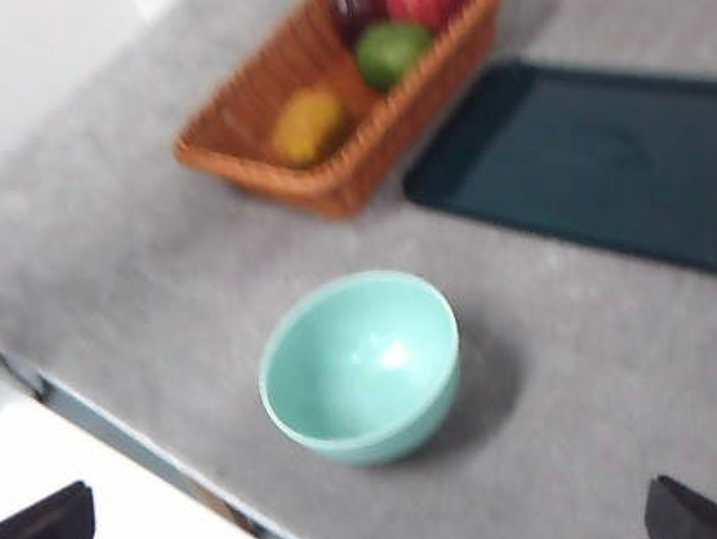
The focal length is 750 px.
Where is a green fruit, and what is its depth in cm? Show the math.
Location: (392, 47)
Endpoints: (362, 74), (412, 24)
Span in pixels = √((412 − 362)² + (74 − 24)²) = 71 px
True span ≈ 5.7 cm
Distance from the camera = focal length × true span / span in pixels = 750 × 5.7 / 71 = 60.2 cm
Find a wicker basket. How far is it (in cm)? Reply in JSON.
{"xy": [225, 139], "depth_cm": 65.7}
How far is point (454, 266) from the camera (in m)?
0.523
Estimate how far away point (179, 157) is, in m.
0.618
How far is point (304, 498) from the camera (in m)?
0.449
